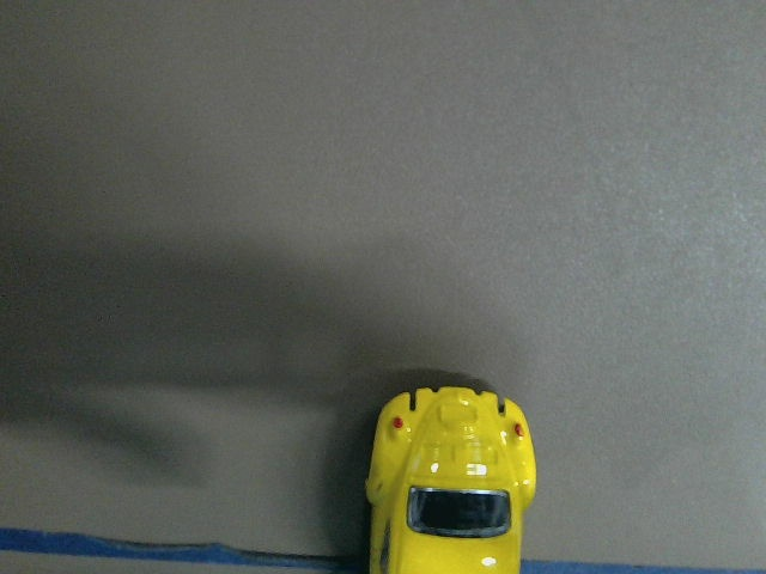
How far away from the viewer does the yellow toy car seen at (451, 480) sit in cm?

Approx. 13.7 cm.

